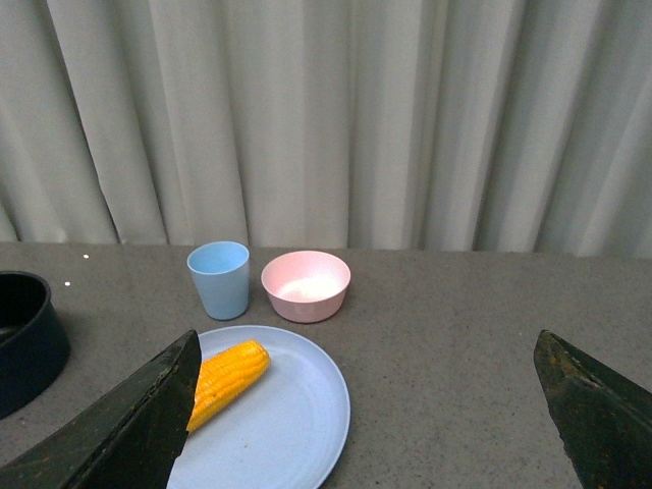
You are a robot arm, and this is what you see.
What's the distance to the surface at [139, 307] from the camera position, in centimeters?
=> About 56.3 centimeters.
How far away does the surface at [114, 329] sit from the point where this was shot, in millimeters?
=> Estimated at 525 millimeters.
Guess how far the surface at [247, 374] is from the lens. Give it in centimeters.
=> 41.0 centimeters from the camera.
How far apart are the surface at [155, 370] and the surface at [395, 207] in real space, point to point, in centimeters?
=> Close to 60.6 centimeters.
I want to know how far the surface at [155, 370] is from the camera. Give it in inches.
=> Depth: 3.2 inches.
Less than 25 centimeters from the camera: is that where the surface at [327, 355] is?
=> Nope
